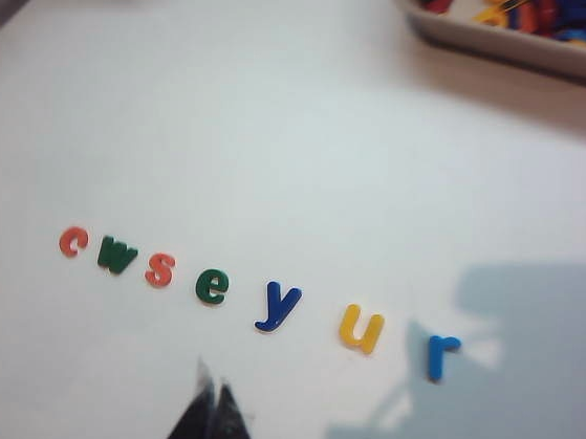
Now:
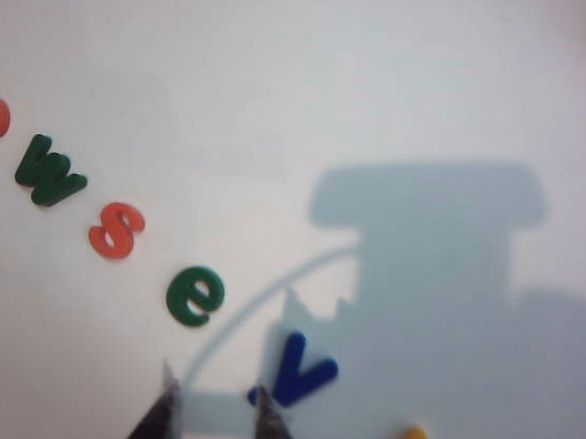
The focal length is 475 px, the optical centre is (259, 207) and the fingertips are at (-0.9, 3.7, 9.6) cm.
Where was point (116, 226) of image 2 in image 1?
[159, 267]
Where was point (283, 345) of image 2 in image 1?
[267, 293]
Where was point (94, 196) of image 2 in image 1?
[144, 257]
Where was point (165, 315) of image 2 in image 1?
[197, 305]
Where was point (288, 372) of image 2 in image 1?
[273, 304]
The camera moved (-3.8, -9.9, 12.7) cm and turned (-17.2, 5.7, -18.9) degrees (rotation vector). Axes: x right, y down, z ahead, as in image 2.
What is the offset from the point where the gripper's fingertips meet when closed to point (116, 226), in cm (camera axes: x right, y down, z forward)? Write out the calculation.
Match in image 1: (159, 267)
Lens distortion: small
With the camera's turn undone = (159, 267) rotated by (17.2, -5.7, 18.9) degrees = (116, 80)
Shift in y = 80 − 226 = -146 px
Pixels from centre = 80 − 207 = -127 px
Depth = (focal length × move down − pixels from centre × move ahead) ÷ shift = (475 × (-9.9) − (-127) × 12.7) ÷ (-146) = (-4702.5 − (-1612.9)) ÷ (-146) = -3089.6 ÷ (-146) = 21.2 cm
Right of the camera = (x − centre x) × depth ÷ focal length = (116 − 259) × 21.2 ÷ 475 = -6.4 cm
Down from the camera = (y − centre y) × depth ÷ focal length = (226 − 207) × 21.2 ÷ 475 = 0.8 cm
Offset = (right, down, depth) − fingertips = (-6.4, 0.8, 21.2) − (-0.9, 3.7, 9.6) = (-5.5, -2.9, 11.6) cm
Between the fingers? no
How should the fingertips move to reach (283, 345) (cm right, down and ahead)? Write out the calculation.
Match in image 1: (267, 293)
Lens distortion: small
With the camera's turn undone = (267, 293) rotated by (17.2, -5.7, 18.9) degrees = (215, 142)
Shift in y = 142 − 345 = -203 px
Pixels from centre = 142 − 207 = -65 px
Depth = (focal length × move down − pixels from centre × move ahead) ÷ shift = (475 × (-9.9) − (-65) × 12.7) ÷ (-203) = (-4702.5 − (-825.5)) ÷ (-203) = -3877 ÷ (-203) = 19.1 cm
Right of the camera = (x − centre x) × depth ÷ focal length = (283 − 259) × 19.1 ÷ 475 = 1.0 cm
Down from the camera = (y − centre y) × depth ÷ focal length = (345 − 207) × 19.1 ÷ 475 = 5.5 cm
Offset = (right, down, depth) − fingertips = (1.0, 5.5, 19.1) − (-0.9, 3.7, 9.6) = (1.9, 1.8, 9.5) cm
Between the fingers? no
